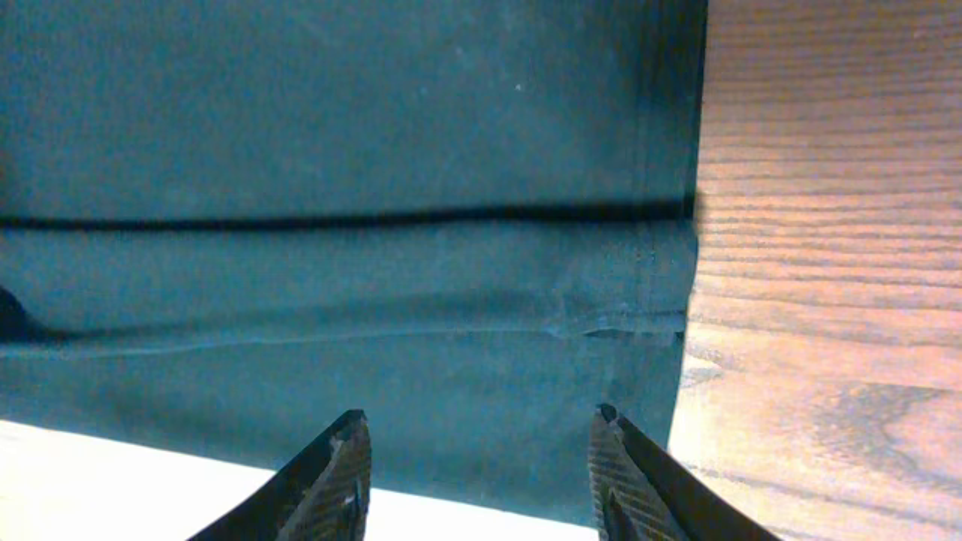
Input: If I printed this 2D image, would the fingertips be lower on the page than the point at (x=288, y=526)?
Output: No.
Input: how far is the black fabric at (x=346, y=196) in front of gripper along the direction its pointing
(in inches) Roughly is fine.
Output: 5 in from the fingertips.
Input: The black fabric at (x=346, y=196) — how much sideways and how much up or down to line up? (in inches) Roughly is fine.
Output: I'd say 2 in left and 0 in up.
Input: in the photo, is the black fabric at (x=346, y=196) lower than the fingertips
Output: No.
